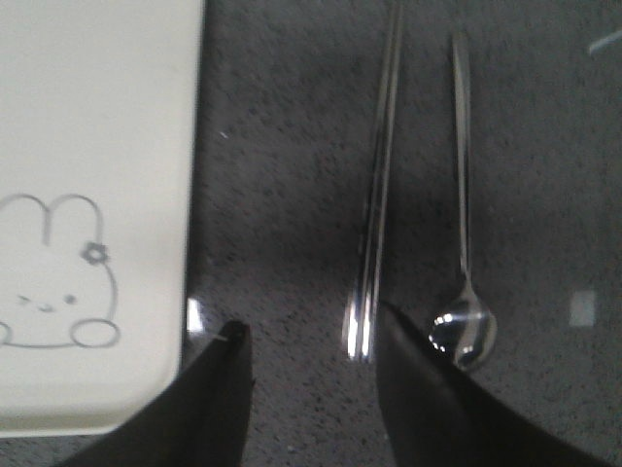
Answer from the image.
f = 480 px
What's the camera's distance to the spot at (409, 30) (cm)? Estimated at 24.6 cm.
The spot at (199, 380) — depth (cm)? About 8.5 cm.
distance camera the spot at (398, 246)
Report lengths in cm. I'd estimate 24.5 cm.
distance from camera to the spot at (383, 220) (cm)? Maybe 24.3 cm.
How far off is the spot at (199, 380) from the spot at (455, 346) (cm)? Close to 19.4 cm.
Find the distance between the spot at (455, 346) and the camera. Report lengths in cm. 24.9 cm.
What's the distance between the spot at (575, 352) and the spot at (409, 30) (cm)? My estimate is 19.3 cm.
